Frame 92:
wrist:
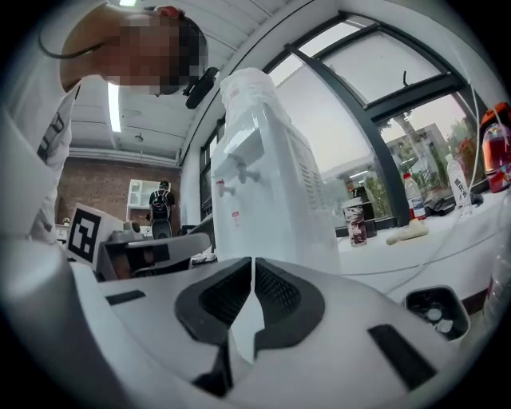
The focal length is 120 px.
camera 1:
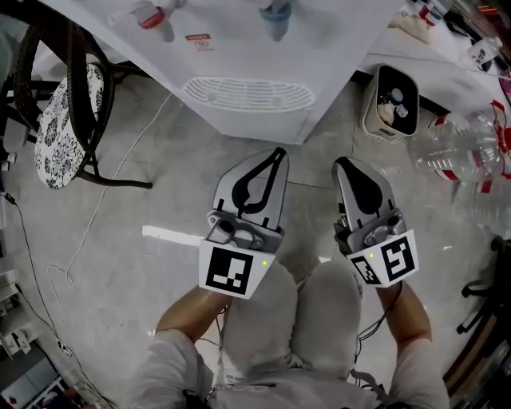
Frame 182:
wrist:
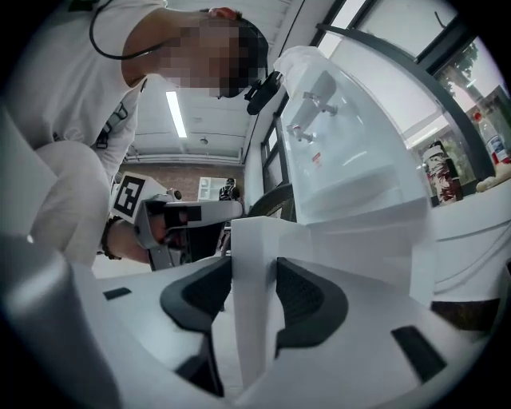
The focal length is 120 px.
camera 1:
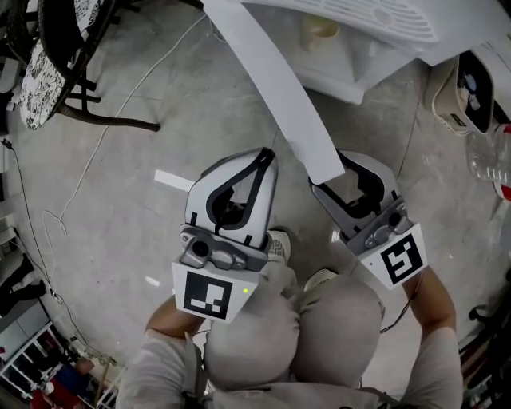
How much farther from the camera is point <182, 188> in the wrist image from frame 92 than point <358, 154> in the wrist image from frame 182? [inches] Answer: 100.0
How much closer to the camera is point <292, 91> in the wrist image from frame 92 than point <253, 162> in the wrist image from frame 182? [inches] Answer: 71.2
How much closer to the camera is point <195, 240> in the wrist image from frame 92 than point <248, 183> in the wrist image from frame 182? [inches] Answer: 115.7
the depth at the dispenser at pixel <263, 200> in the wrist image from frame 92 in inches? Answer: 10.4
